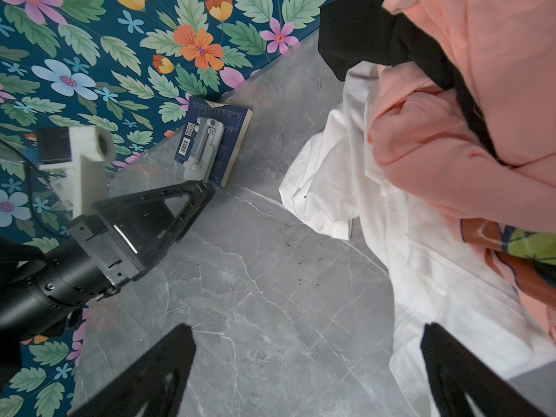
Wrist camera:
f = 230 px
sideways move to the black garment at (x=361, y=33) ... 2 inches to the right
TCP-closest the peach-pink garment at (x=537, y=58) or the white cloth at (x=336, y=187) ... the white cloth
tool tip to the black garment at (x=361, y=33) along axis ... 6 inches
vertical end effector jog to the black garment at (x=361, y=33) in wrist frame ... 5 inches up
